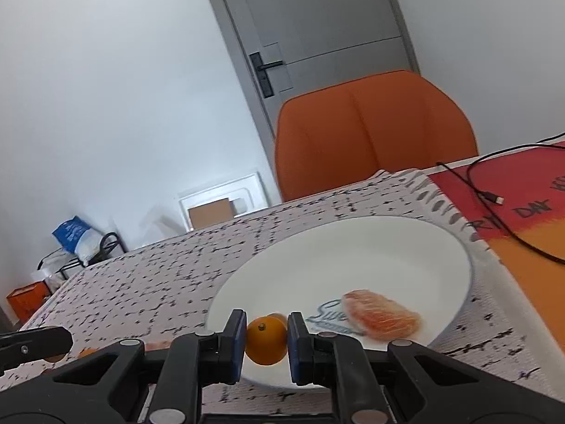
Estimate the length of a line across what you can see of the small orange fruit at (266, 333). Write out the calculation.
Actual span: about 1.9 cm
Edges: (266, 316), (266, 365)
Span in pixels = 365 - 316 = 49 px
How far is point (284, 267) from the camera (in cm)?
32.9
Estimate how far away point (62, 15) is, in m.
1.438
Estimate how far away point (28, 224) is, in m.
2.008
